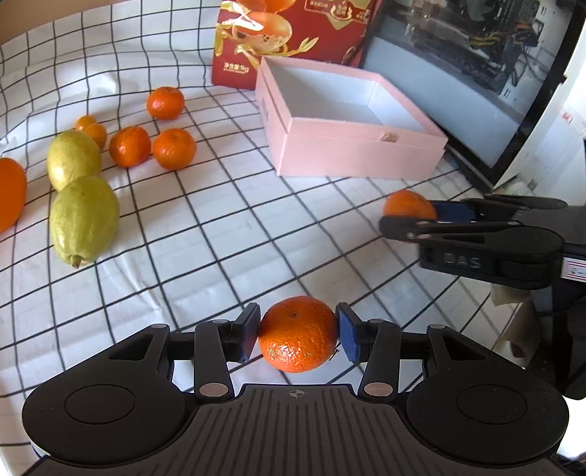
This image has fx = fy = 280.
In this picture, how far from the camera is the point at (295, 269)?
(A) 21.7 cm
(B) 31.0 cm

A

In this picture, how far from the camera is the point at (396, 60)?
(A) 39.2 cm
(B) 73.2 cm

A

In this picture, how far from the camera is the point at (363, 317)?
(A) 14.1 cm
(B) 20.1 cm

B

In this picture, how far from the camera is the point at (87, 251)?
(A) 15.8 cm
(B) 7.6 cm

A

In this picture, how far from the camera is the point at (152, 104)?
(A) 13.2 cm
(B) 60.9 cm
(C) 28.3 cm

C

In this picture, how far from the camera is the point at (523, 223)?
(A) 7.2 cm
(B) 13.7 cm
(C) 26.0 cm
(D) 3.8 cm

B

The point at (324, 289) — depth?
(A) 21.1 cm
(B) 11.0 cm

A

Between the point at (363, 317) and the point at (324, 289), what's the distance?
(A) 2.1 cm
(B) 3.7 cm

B

